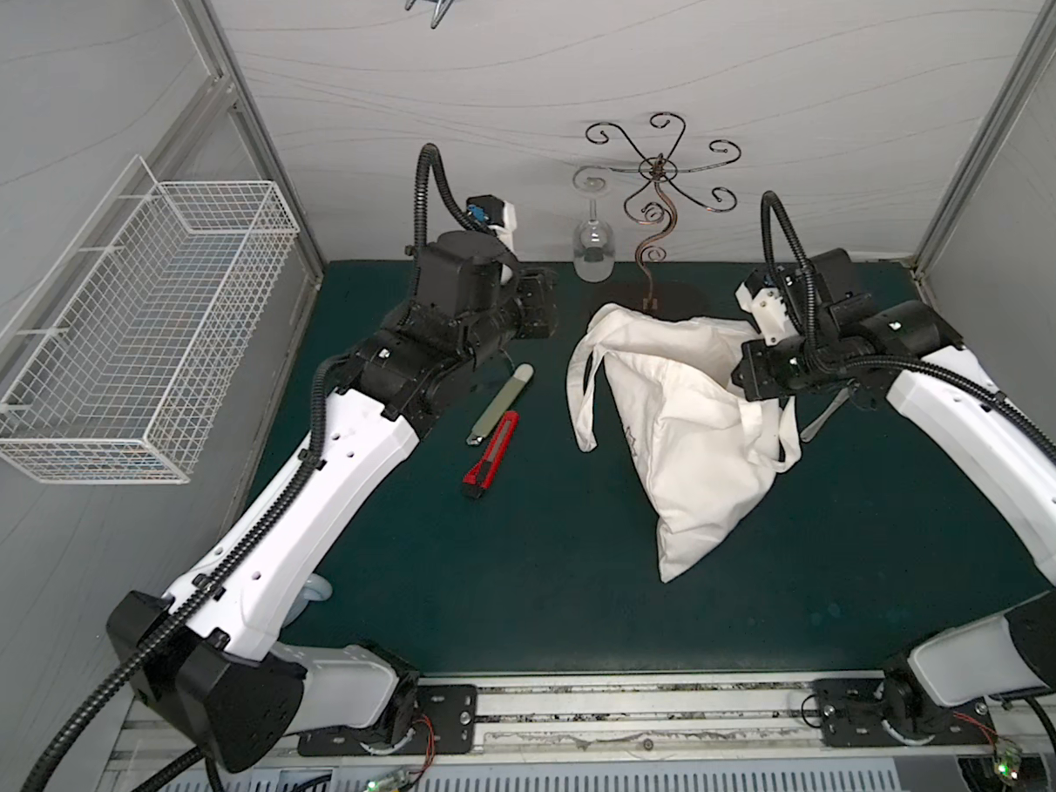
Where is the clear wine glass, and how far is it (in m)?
(591, 245), 0.967 m
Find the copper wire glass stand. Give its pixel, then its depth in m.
(656, 196), 0.956 m
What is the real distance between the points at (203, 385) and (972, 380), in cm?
69.9
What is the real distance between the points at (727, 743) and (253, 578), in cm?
59.7
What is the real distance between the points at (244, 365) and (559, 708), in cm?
54.1
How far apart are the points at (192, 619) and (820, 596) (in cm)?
73.2
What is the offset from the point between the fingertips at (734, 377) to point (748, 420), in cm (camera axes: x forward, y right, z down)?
-7.6, -0.2, 4.2
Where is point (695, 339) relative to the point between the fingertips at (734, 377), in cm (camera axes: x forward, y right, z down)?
7.1, -3.8, -4.6
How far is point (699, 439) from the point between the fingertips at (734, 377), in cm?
10.4
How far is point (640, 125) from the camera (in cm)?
97.4
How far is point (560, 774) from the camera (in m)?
0.72
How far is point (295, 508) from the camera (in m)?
0.43
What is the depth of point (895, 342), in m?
0.54
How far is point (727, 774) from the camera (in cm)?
71.9
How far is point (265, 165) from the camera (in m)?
1.05
